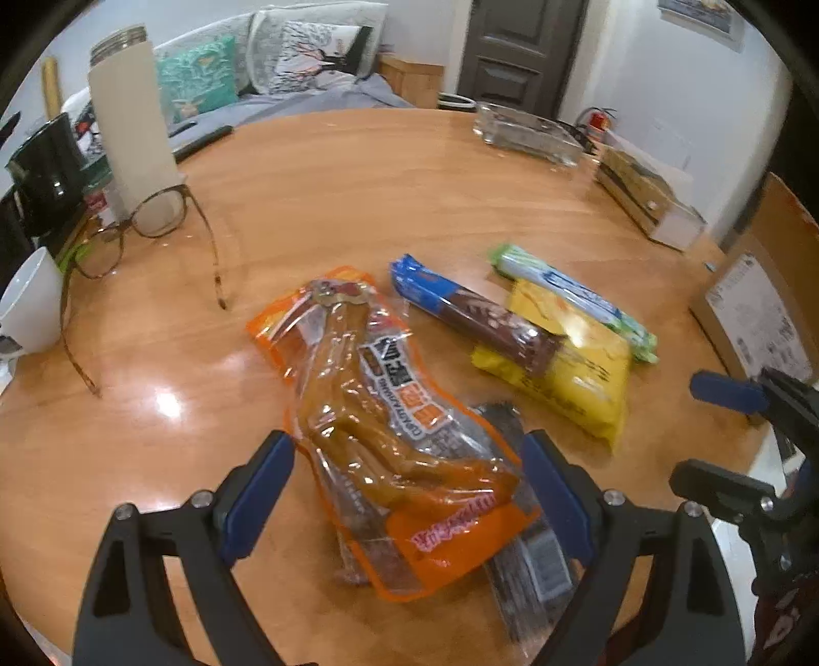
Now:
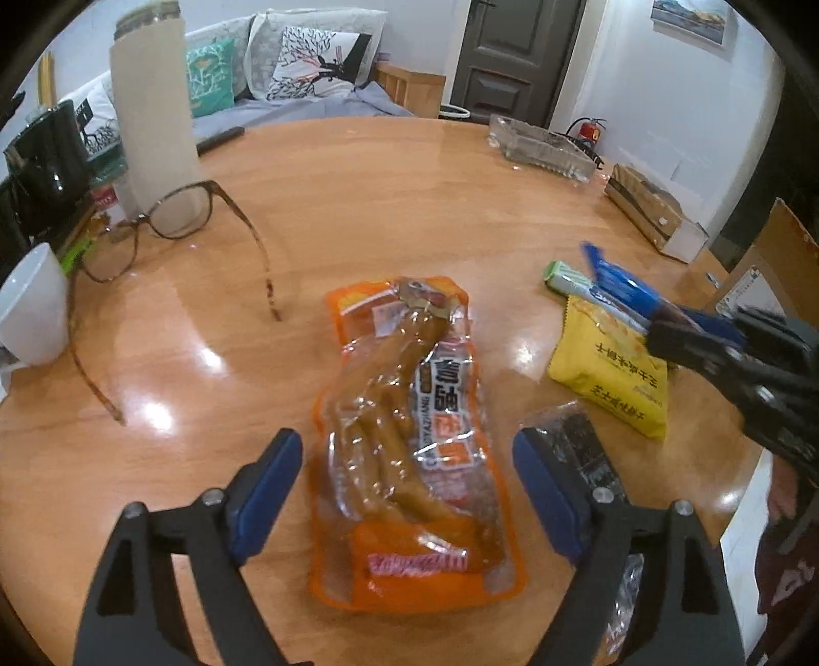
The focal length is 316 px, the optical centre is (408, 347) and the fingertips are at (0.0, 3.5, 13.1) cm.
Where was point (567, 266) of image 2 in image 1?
[521, 250]
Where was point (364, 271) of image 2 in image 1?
[327, 259]
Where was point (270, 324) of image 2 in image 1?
[217, 311]
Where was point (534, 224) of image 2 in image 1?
[511, 208]
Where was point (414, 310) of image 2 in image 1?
[333, 307]
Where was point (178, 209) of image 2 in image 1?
[158, 211]
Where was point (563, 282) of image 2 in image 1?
[512, 265]
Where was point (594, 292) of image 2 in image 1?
[548, 276]
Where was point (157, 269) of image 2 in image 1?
[138, 265]
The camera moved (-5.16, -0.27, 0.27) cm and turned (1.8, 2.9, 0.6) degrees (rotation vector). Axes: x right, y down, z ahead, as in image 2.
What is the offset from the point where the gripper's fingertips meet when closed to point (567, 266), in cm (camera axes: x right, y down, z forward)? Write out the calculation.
Same point in image 1: (521, 250)
Lens distortion: too large to triangulate
Depth ≈ 21.3 cm
Right of the camera ≈ 12.2 cm
Down from the camera ≈ -6.1 cm
Offset = (right, down, depth) − fingertips = (12.2, -6.1, 21.3) − (0.0, 3.5, 13.1) = (12.2, -9.6, 8.2) cm
If I closed now, would that point be between the fingertips? no
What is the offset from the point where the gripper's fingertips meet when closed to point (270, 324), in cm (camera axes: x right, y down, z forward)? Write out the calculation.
Same point in image 1: (217, 311)
Lens distortion: too large to triangulate
Depth ≈ 16.2 cm
Right of the camera ≈ -7.6 cm
Down from the camera ≈ -1.3 cm
Offset = (right, down, depth) − fingertips = (-7.6, -1.3, 16.2) − (0.0, 3.5, 13.1) = (-7.6, -4.8, 3.1) cm
If I closed now, would that point be between the fingertips? no
